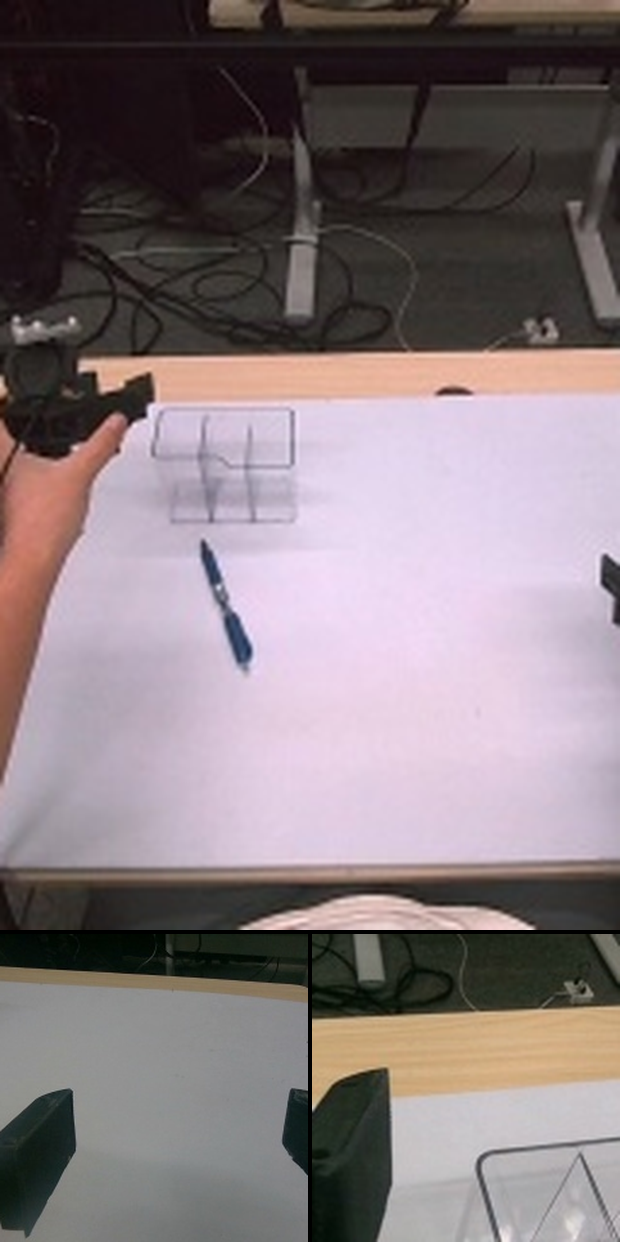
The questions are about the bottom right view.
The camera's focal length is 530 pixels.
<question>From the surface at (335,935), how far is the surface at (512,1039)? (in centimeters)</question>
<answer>Approximately 125.5 cm.</answer>
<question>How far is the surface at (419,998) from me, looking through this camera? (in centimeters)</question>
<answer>About 139.9 cm.</answer>
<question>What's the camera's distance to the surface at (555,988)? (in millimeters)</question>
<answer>Somewhere near 1518 mm.</answer>
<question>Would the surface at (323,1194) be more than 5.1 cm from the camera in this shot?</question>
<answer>Yes.</answer>
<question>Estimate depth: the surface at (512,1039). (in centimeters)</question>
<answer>It's roughly 41.1 cm from the lens.</answer>
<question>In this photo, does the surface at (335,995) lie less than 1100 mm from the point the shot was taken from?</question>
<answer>No.</answer>
